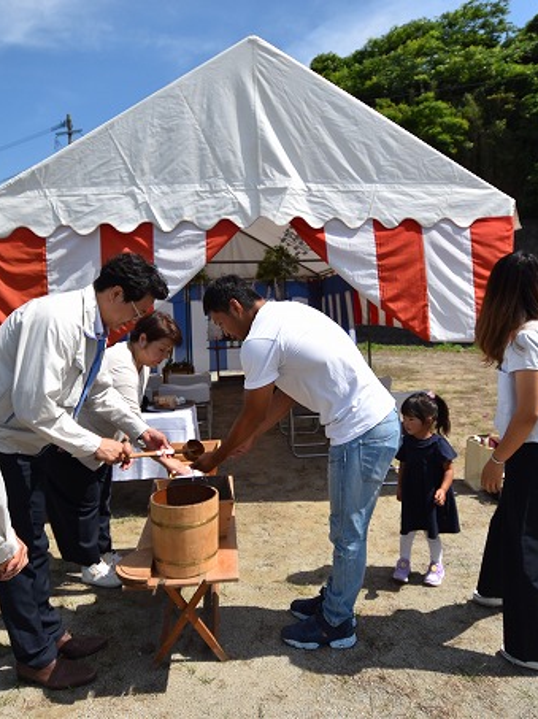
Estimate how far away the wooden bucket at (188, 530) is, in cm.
236.7
